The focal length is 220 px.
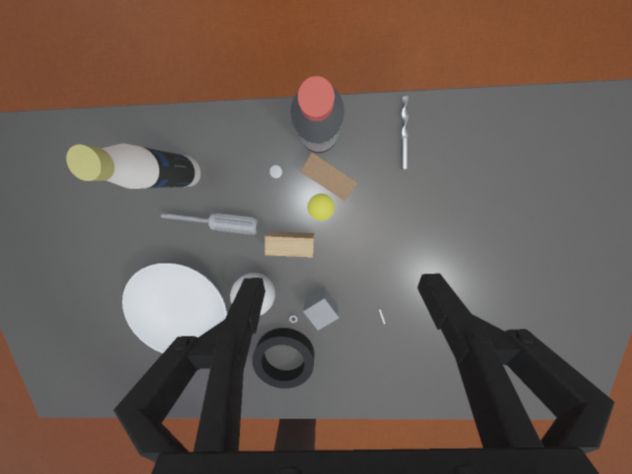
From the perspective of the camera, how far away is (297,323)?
1.285ft

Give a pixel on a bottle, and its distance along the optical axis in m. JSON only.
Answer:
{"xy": [317, 110], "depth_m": 0.185}

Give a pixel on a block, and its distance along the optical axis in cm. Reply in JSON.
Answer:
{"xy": [289, 244], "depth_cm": 32.0}

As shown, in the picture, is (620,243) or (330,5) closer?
(620,243)

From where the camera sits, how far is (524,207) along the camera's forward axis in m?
0.33

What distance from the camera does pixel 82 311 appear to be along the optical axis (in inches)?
15.74

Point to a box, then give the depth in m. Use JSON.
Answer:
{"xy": [328, 176], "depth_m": 0.310}

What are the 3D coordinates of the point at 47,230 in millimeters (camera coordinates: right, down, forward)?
(-443, -11, 364)

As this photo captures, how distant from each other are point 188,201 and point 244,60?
86.8cm

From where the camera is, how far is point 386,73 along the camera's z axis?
89.4 centimetres

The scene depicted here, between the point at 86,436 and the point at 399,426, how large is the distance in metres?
2.01

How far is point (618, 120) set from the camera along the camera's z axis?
11.83 inches

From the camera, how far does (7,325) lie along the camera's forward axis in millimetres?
412

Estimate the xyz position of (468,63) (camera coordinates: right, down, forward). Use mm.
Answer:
(606, -689, 877)

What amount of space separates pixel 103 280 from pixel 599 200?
0.80 meters

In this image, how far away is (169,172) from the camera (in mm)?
267

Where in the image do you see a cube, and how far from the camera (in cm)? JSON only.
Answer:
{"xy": [321, 308], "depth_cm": 33.8}

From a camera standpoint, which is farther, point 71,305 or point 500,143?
point 71,305

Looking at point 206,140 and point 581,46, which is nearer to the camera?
point 206,140

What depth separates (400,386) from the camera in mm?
418

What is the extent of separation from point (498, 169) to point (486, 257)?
0.441 ft

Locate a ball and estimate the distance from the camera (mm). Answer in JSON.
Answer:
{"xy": [321, 206], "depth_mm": 301}

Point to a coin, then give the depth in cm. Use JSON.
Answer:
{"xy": [276, 171], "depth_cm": 32.8}
